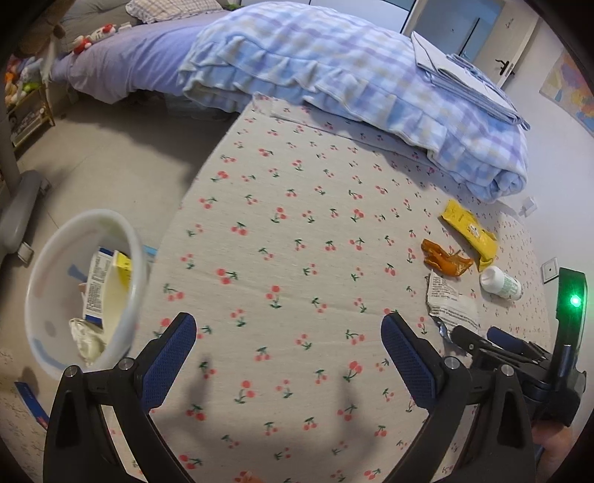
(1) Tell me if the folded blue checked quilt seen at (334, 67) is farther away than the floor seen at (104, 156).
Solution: No.
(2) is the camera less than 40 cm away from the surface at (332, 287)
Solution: Yes.
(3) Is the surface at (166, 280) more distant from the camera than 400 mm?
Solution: No.
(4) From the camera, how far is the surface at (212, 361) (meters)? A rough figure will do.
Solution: The surface at (212, 361) sits about 0.14 m away.
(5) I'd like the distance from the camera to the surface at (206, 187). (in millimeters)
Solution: That's 210 mm.
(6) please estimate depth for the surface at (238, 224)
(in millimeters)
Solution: Its depth is about 199 mm.
